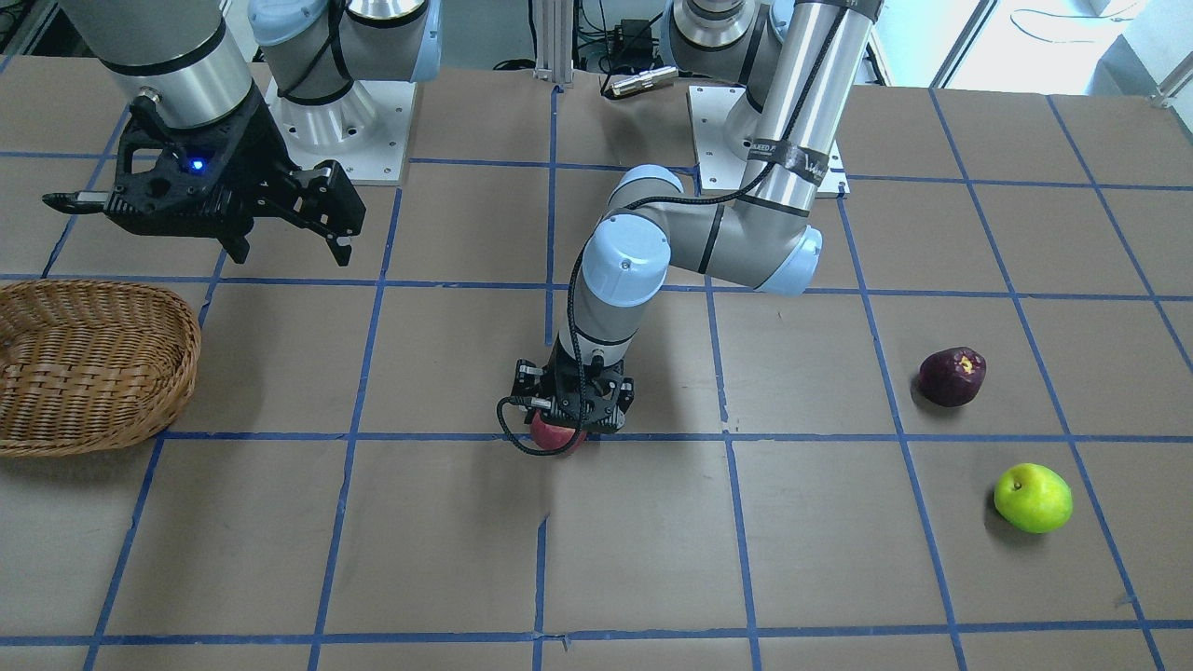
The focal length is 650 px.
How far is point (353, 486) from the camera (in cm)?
80.3
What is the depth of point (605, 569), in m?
0.775
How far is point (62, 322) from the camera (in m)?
0.877
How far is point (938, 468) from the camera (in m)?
0.859
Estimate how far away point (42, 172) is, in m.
1.035
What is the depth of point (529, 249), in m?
1.002
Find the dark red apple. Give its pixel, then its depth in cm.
(948, 377), 85.0 cm
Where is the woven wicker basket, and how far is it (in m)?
(86, 366), 0.854 m
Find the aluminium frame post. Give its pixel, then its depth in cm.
(552, 20), 109.0 cm
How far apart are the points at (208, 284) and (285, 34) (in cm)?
37.0
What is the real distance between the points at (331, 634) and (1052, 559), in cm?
86.4
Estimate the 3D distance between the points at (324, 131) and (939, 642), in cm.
111.2
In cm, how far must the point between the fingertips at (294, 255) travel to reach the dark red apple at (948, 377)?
78.8
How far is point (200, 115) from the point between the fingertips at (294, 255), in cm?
18.3
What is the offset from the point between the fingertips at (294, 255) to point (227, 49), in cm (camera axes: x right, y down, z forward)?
3.9, -10.6, -17.2
